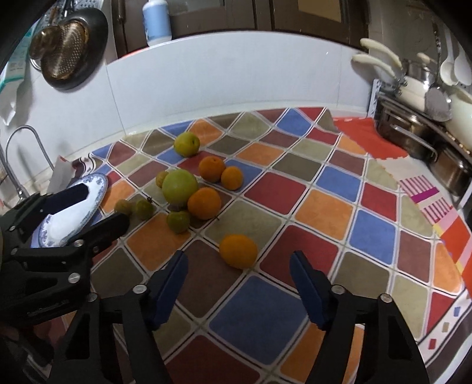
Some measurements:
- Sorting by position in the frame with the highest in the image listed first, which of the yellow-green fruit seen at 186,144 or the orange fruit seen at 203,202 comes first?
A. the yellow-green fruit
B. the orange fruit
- A
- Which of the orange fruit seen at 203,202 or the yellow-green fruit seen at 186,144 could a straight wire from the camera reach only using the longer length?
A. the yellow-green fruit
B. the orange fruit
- A
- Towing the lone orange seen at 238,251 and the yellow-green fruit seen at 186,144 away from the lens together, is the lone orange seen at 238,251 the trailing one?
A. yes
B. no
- A
